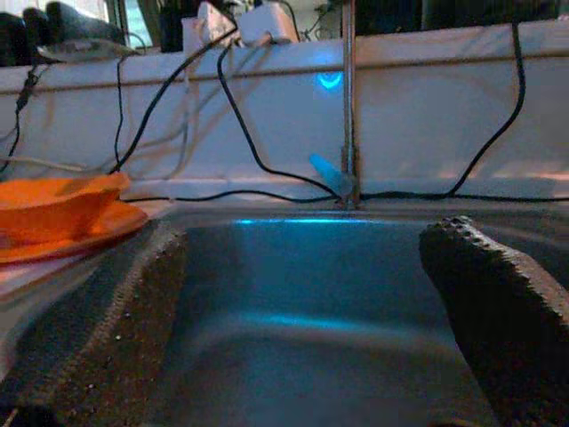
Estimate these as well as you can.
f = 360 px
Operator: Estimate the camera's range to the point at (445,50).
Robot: 0.46 m.
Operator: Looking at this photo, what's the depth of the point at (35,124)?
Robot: 0.63 m.
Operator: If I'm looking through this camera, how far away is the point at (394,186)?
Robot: 0.54 m.
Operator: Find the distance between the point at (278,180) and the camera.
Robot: 0.56 m.
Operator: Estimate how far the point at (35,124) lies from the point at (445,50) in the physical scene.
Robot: 0.68 m.
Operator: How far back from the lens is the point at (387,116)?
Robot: 0.51 m.
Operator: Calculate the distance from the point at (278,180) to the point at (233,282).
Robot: 0.17 m.
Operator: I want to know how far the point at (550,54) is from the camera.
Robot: 0.44 m.
